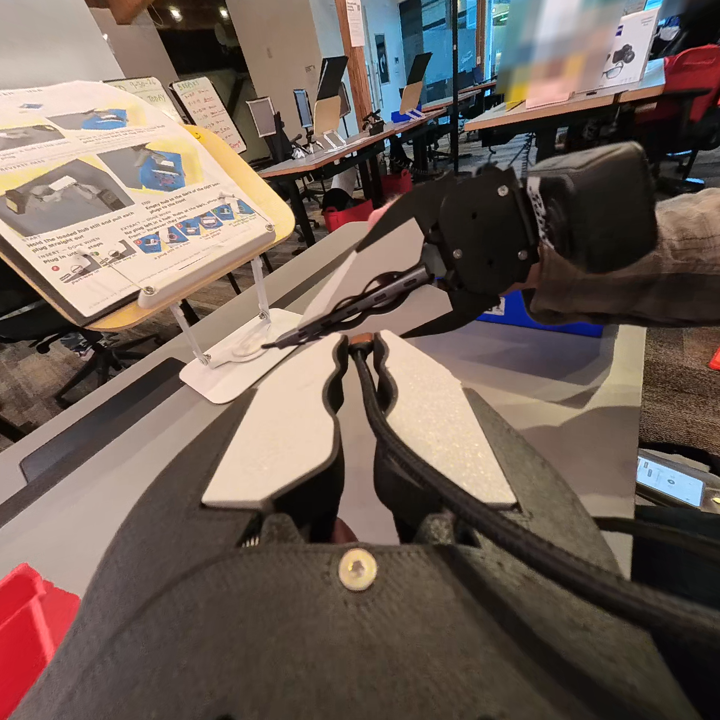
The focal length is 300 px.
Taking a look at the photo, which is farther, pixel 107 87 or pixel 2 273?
pixel 2 273

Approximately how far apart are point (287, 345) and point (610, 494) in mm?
290

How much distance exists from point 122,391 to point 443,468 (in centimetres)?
64.2

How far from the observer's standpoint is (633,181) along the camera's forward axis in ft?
0.341

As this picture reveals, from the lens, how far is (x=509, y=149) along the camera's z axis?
13.836ft

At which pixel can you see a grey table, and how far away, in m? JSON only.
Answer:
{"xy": [545, 389], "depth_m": 0.339}

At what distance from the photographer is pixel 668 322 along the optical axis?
0.242 metres

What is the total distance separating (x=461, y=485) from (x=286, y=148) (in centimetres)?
377.1

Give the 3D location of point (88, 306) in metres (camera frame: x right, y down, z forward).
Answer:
(-0.299, -0.058, 0.333)

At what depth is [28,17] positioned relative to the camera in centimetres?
284.5

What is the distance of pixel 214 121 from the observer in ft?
4.880

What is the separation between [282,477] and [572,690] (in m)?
0.055

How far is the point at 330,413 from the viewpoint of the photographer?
0.279 feet

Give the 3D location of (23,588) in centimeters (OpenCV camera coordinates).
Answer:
(-23.0, 15.6, 20.7)

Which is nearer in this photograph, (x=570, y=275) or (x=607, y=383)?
(x=570, y=275)

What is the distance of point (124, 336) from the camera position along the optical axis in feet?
7.960

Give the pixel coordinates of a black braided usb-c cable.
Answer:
(443, 487)

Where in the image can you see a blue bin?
(515, 308)

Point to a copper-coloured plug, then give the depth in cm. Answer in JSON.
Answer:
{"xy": [360, 338], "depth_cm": 14.8}

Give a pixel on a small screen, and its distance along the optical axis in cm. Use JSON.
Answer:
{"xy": [670, 481], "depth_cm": 55.0}

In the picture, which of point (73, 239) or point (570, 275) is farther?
point (73, 239)

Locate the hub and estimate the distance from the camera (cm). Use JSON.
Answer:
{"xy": [350, 308], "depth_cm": 19.7}

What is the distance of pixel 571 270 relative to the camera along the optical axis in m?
0.229
